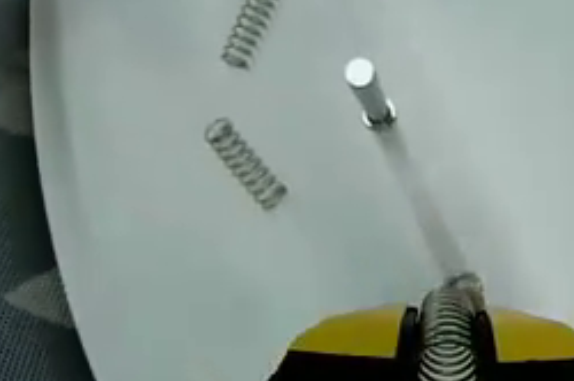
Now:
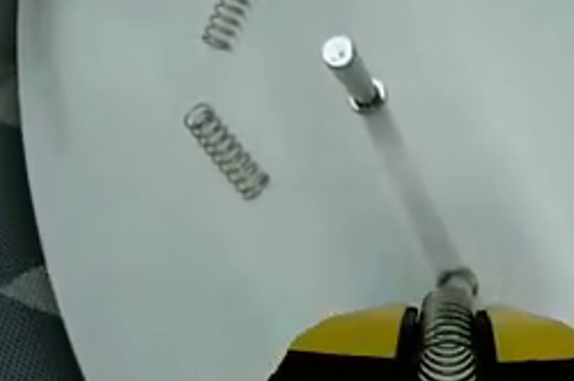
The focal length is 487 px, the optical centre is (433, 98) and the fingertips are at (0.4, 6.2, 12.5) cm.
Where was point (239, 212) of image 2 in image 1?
[257, 223]
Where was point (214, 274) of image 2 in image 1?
[230, 281]
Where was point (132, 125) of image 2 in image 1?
[150, 138]
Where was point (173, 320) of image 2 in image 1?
[187, 325]
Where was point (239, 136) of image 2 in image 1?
[257, 150]
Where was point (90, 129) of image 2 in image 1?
[108, 142]
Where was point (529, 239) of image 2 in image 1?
[529, 250]
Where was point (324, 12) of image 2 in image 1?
[337, 35]
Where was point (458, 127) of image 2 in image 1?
[464, 144]
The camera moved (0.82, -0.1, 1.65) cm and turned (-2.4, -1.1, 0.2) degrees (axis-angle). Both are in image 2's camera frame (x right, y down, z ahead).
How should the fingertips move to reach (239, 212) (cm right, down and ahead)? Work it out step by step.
Same point in image 1: (257, 223)
Lens distortion: significant, but it mostly cancels in the depth
With the camera's turn undone = (257, 223) rotated by (2.4, 1.1, -0.2) degrees = (270, 201)
Disparity in x = 270 - 239 = 31 px
Pixels from centre = 270 - 433 = -163 px
Depth = (focal length * move right - pixels from centre * move ahead) / disparity = (487 * 0.82 - (-163) * 1.65) / 31 = (399.34 - (-268.95)) / 31 = 668.29 / 31 = 21.6 cm
Right of the camera ≈ -9.3 cm
Down from the camera ≈ 5.5 cm
From the fingertips = (right, down, depth) - fingertips = (-9.3, 5.5, 21.6) - (0.4, 6.2, 12.5) = (-9.7, -0.7, 9.1) cm
Would closing now pinch that exact spot? no
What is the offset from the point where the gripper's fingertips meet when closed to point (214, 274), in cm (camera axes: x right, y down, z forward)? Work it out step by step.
Same point in image 1: (230, 281)
Lens distortion: too large to triangulate
Depth ≈ 20.4 cm
Right of the camera ≈ -10.4 cm
Down from the camera ≈ 8.4 cm
From the fingertips = (right, down, depth) - fingertips = (-10.4, 8.4, 20.4) - (0.4, 6.2, 12.5) = (-10.8, 2.2, 7.9) cm
Would closing now pinch that exact spot? no
